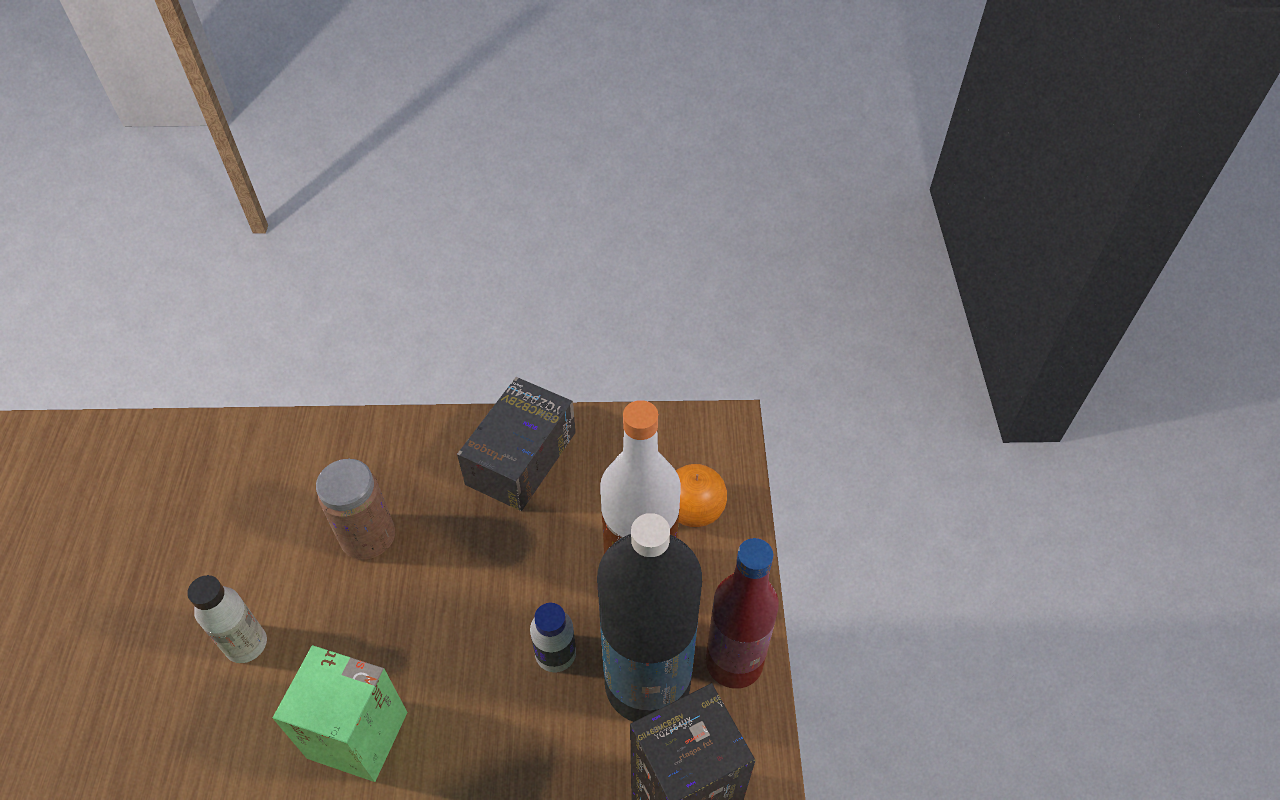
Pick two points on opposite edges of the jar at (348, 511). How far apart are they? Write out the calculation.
Real size ≈ 5.9 cm
Edge pixels: (329, 522), (382, 495)
Size in pixels = √((382 − 329)² + (522 − 495)²) = 59 px
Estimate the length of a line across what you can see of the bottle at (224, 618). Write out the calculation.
Real size ≈ 4.4 cm
Edge pixels: (207, 633), (244, 603)
Size in pixels = √((244 − 207)² + (633 − 603)²) = 48 px
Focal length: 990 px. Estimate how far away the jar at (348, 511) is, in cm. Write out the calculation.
Depth = focal length × real size / size in pixels = 990 × 5.9 / 59 = 99.0 cm
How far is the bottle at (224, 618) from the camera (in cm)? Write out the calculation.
Depth = focal length × real size / size in pixels = 990 × 4.4 / 48 = 90.8 cm
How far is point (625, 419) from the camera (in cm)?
84.1
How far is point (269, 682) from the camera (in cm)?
101.3
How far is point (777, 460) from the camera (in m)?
2.139
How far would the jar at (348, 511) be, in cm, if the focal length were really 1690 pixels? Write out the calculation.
Depth = focal length × real size / size in pixels = 1690 × 5.9 / 59 = 169.0 cm
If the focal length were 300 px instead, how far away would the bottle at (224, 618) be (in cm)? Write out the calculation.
Depth = focal length × real size / size in pixels = 300 × 4.4 / 48 = 27.5 cm
